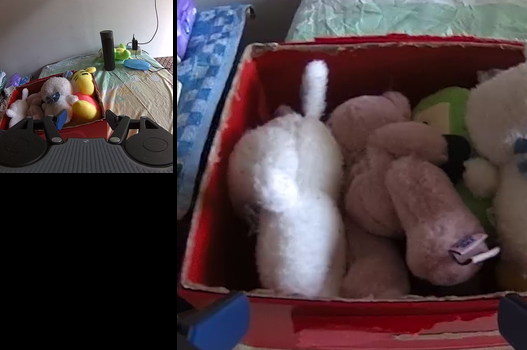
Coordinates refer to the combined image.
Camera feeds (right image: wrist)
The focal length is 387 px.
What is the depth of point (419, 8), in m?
0.524
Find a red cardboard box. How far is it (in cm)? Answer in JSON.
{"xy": [391, 326], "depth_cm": 17.6}
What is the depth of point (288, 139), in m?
0.216
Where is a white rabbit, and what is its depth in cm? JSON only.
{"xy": [289, 195], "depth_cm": 19.4}
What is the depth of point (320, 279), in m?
0.188
